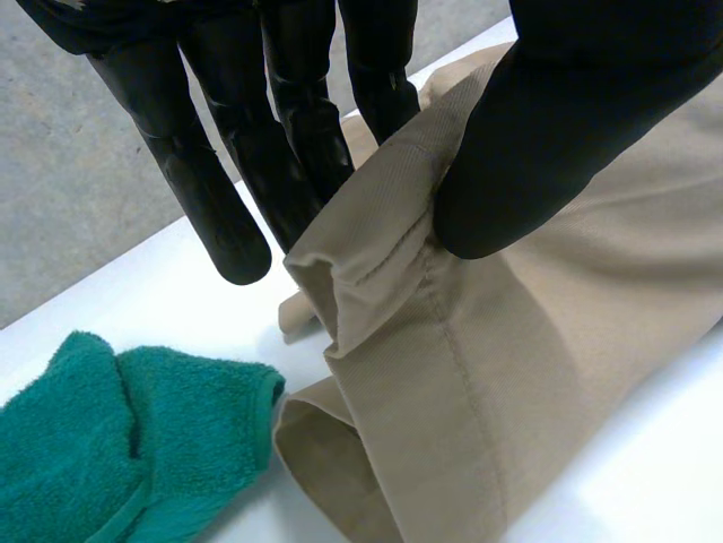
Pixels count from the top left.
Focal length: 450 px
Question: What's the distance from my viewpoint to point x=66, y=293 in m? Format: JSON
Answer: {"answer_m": 0.557}

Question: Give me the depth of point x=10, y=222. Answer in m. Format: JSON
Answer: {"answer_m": 0.520}

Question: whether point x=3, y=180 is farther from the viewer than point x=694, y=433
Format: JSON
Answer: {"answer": true}

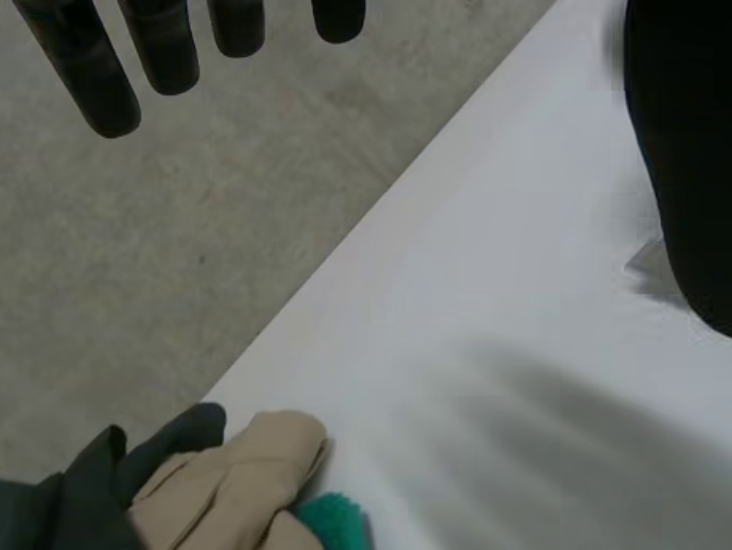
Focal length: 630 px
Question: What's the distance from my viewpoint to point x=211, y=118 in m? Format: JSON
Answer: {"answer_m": 0.638}

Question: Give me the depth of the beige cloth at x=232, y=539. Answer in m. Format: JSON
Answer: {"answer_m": 0.281}

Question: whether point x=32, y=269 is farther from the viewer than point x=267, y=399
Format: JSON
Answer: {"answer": true}

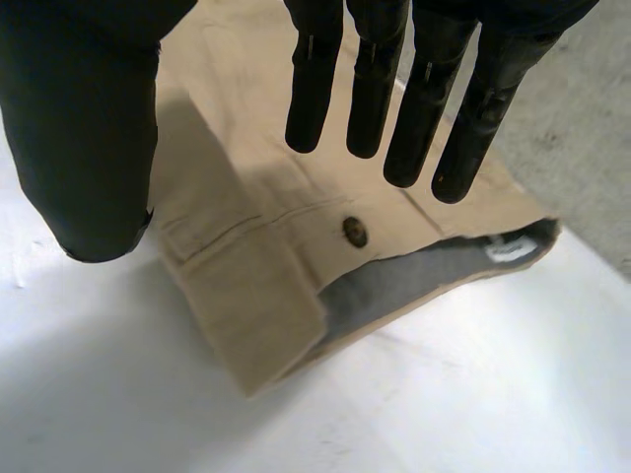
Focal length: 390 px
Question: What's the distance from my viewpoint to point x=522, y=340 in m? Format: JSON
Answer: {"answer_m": 0.259}

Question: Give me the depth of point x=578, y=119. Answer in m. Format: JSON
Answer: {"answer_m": 0.530}

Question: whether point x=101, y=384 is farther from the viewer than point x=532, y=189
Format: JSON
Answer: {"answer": false}

